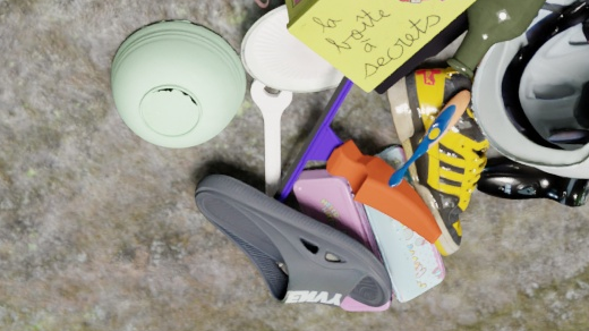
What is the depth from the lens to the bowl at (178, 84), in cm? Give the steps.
Opposite edges: (110, 81), (247, 81)
Actual size across the view ≈ 15.1 cm
Size in pixels = 247 − 110 = 137 px
Focal length ≈ 1040 px
Distance = focal length × actual size / size in pixels = 1040 × 15.1 / 137 = 114.6 cm
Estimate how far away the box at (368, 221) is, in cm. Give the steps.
Opposite edges: (366, 157), (417, 295)
Actual size across the view ≈ 18.1 cm
Size in pixels = √((417 − 366)² + (295 − 157)²) = 147 px
Distance = focal length × actual size / size in pixels = 1040 × 18.1 / 147 = 128.1 cm
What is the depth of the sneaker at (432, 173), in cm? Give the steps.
Opposite edges: (414, 71), (458, 248)
Actual size across the view ≈ 21.2 cm
Size in pixels = √((458 − 414)² + (248 − 71)²) = 182 px
Distance = focal length × actual size / size in pixels = 1040 × 21.2 / 182 = 121.1 cm
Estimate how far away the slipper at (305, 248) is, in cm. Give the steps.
Opposite edges: (194, 198), (391, 296)
Actual size across the view ≈ 25.7 cm
Size in pixels = √((391 − 194)² + (296 − 198)²) = 220 px
Distance = focal length × actual size / size in pixels = 1040 × 25.7 / 220 = 121.5 cm
